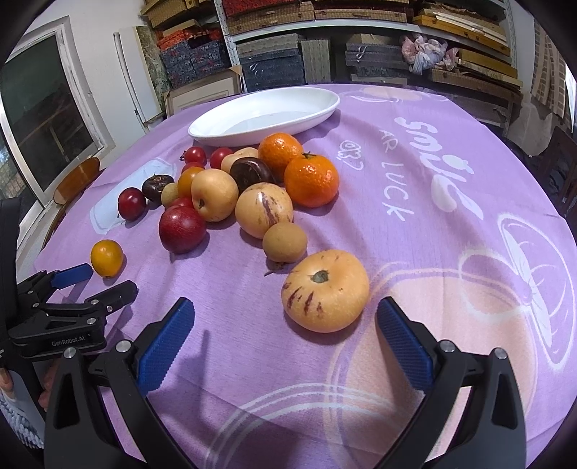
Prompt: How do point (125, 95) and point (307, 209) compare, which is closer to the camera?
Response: point (307, 209)

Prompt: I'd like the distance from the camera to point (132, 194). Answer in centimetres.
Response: 21 cm

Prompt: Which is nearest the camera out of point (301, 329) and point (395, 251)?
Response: point (301, 329)

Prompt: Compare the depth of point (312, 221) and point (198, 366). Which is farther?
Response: point (312, 221)

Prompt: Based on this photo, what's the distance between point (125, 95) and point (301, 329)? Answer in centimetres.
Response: 172 cm

